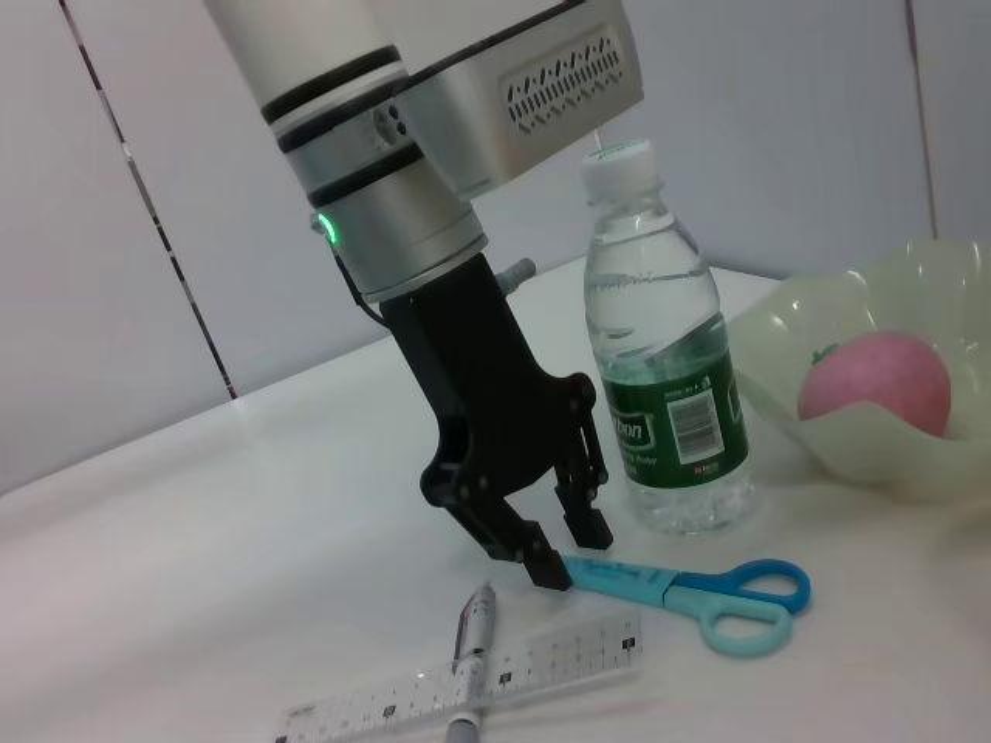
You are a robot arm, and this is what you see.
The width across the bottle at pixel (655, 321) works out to 2 inches.
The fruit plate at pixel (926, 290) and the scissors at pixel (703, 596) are 10 inches apart.
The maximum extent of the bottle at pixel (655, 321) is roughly 7 inches.
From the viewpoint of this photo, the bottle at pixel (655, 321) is 15 inches away.
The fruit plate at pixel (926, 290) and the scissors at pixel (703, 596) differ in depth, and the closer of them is the scissors.
